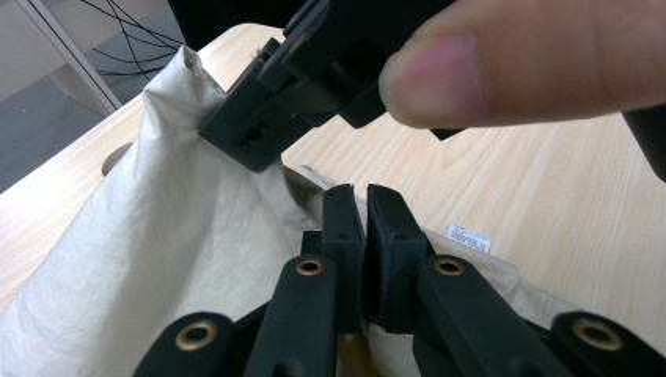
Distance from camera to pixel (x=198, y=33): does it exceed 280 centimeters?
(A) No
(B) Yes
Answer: A
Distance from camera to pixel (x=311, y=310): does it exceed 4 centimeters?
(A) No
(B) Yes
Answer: B
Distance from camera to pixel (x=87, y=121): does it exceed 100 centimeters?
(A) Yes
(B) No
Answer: A
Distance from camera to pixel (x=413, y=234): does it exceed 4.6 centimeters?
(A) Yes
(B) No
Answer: A
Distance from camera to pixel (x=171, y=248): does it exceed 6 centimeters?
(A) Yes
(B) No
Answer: A
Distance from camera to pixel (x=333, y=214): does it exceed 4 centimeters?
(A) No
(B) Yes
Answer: B
